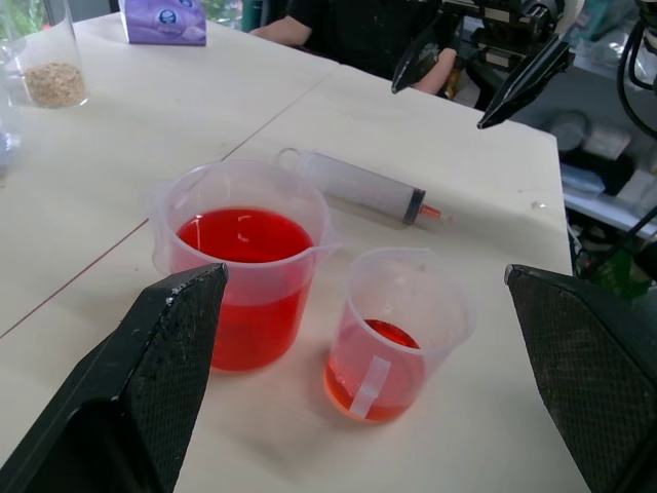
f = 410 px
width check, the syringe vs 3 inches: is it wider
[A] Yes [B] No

B

